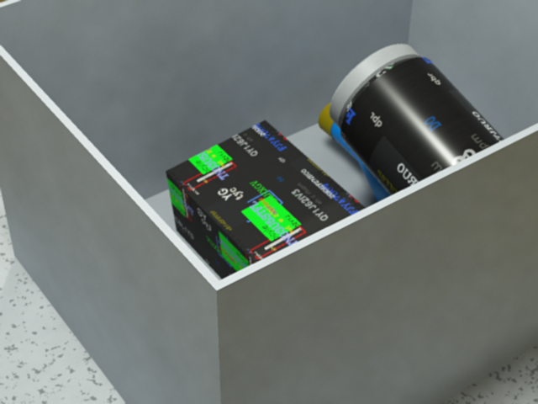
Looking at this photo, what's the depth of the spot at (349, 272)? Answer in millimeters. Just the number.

595

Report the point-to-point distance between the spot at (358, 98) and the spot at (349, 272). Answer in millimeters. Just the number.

207

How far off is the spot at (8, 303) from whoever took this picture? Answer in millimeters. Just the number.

826

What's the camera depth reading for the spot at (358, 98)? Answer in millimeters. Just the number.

769

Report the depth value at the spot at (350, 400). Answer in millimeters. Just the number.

677

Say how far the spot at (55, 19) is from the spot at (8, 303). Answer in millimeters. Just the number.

219

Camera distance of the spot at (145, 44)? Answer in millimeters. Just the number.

814

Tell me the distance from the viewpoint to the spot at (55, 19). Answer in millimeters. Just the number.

754

